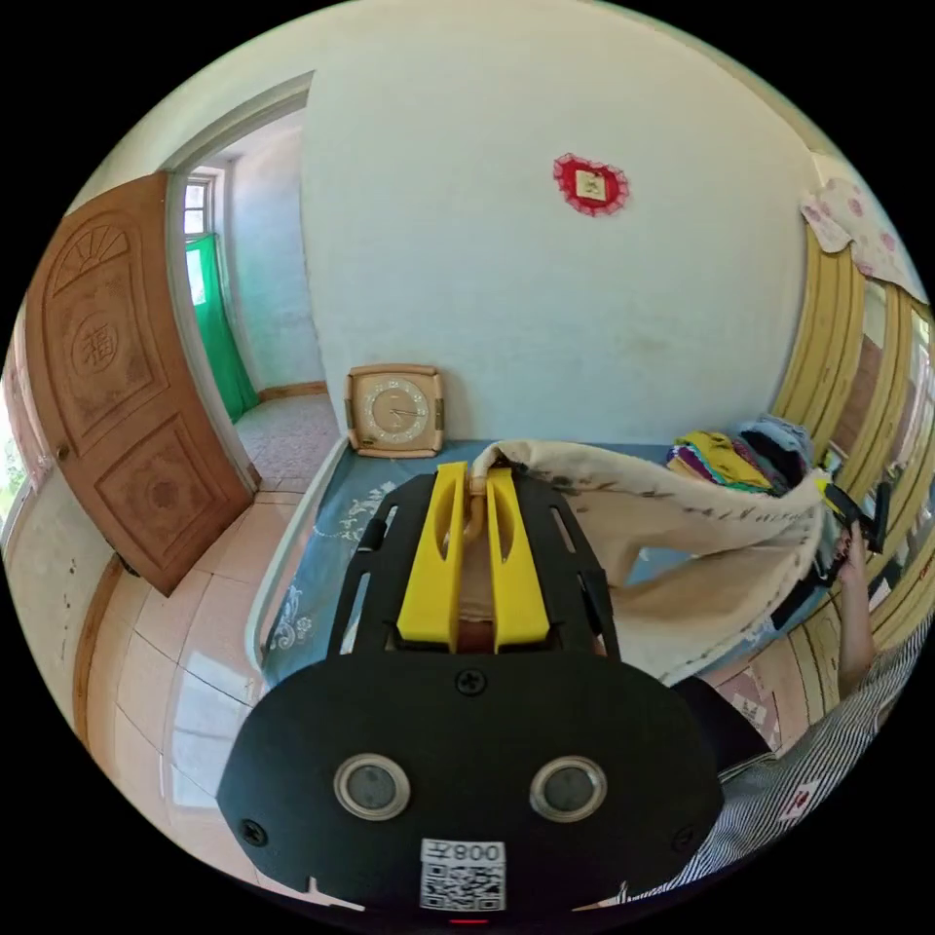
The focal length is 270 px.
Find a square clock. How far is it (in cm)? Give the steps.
Location: (394, 410)
Edge pixels: (394, 364), (394, 457)
Size in pixels = 457 − 364 = 93 px
Real size ≈ 36.6 cm
Depth = focal length × real size / size in pixels = 270 × 36.6 / 93 = 106.3 cm
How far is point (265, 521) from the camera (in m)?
1.483
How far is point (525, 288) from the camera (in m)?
0.798
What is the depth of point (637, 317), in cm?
83.3
